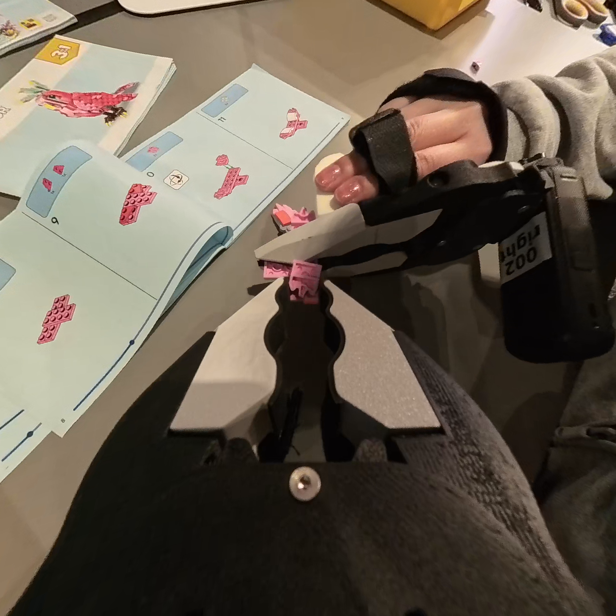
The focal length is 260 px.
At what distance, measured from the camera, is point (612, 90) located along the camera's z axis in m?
0.19

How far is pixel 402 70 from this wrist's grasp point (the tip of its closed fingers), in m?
0.33

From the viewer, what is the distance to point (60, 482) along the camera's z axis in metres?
0.14

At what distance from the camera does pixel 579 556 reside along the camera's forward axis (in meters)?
0.14

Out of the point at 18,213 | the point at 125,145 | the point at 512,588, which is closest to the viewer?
the point at 512,588

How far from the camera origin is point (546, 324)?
5.16 inches

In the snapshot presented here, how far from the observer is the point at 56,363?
164mm

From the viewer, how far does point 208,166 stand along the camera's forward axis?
0.748 feet

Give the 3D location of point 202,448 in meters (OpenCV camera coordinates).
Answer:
(-0.024, 0.032, 0.060)

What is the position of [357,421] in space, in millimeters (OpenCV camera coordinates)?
(13, 30, 68)

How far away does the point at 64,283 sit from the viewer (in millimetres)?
175

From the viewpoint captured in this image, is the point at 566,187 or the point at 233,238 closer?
the point at 566,187

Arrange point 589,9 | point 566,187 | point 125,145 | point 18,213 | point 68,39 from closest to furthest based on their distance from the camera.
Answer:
point 566,187
point 18,213
point 125,145
point 68,39
point 589,9

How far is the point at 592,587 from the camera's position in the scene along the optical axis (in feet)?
0.42

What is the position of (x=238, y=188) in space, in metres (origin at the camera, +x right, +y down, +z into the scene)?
(-0.060, -0.103, 0.223)

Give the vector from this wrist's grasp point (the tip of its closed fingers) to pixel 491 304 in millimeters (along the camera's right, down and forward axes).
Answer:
(149, 13, 58)

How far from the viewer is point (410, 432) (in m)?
0.06

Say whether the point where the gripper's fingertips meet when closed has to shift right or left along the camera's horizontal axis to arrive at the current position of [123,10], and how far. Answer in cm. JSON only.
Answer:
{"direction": "left", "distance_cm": 21.1}

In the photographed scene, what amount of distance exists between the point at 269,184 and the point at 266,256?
0.11m

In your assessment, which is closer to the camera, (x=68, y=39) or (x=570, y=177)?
(x=570, y=177)

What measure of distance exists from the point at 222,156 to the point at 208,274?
0.12m

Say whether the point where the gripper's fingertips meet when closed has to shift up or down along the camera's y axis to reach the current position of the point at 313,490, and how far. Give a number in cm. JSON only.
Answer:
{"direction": "down", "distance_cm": 5.2}

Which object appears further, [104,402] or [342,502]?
[104,402]

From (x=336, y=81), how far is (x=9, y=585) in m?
0.46

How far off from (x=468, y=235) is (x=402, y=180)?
0.203 ft

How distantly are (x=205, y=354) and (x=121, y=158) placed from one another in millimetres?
234

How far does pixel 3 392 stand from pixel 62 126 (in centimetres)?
22.4
